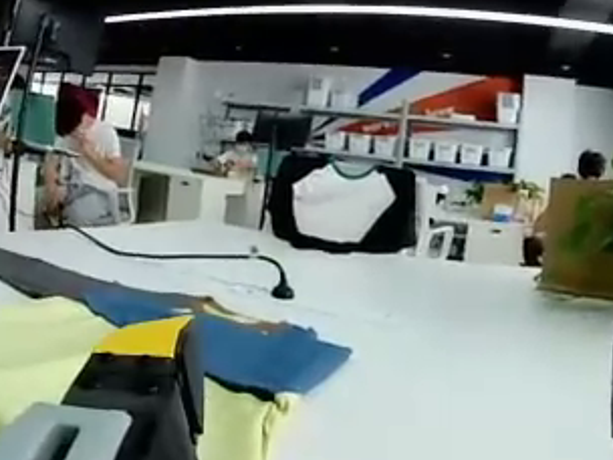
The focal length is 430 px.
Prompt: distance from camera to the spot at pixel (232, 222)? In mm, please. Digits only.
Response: 4222

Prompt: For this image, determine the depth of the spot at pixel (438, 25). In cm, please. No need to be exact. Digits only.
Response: 443

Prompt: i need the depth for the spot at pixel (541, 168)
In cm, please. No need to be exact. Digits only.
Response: 453

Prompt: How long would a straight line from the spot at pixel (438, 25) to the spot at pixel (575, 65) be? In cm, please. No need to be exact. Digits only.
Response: 193

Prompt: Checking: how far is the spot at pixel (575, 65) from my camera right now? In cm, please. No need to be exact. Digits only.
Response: 433

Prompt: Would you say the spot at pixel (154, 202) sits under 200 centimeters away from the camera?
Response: Nope.

